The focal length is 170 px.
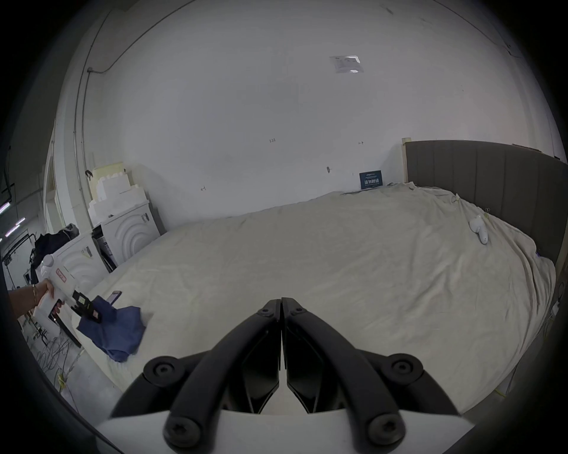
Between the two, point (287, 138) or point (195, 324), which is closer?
point (195, 324)

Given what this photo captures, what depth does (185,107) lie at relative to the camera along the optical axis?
0.982 meters

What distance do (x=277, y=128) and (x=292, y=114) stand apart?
0.145m

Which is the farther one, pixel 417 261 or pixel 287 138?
pixel 287 138

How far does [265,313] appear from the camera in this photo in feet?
0.280

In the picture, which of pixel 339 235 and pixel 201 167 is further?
pixel 201 167

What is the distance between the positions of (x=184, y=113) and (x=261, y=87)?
661 millimetres

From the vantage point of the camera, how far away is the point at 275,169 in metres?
1.145

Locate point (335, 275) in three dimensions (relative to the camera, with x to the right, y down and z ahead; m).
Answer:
(0.126, 0.118, 0.393)

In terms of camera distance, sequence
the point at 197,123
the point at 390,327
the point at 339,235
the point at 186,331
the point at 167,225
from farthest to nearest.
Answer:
the point at 167,225 > the point at 197,123 > the point at 339,235 > the point at 186,331 > the point at 390,327

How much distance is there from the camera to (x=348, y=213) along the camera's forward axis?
0.715 meters

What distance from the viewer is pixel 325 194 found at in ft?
3.730

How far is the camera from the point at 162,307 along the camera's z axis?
0.385m

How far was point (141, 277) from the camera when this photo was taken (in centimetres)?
56.7

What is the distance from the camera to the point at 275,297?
0.373 meters

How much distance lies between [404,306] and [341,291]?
0.142 m

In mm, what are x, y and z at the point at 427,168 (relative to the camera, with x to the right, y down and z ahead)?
(817, -341, 696)

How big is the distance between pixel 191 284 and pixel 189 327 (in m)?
0.185

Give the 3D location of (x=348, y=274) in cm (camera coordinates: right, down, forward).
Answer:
(15.6, 11.6, 38.4)

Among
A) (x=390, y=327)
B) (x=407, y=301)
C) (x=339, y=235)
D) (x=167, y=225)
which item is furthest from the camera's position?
(x=167, y=225)

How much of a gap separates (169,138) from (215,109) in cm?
48.9

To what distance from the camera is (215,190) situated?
1.245 meters

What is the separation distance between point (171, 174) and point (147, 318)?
1292mm
